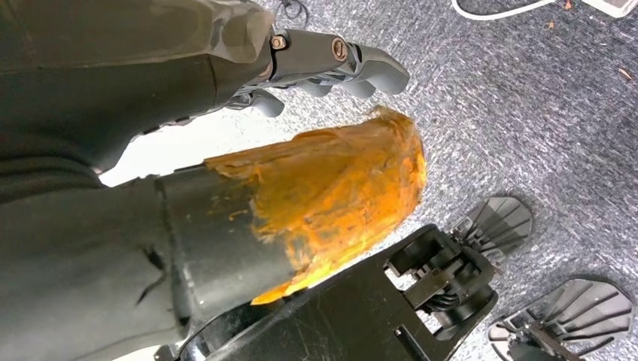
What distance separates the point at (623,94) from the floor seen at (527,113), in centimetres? around 10 centimetres
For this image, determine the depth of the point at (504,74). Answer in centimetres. around 46 centimetres
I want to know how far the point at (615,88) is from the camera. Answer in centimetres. around 39 centimetres
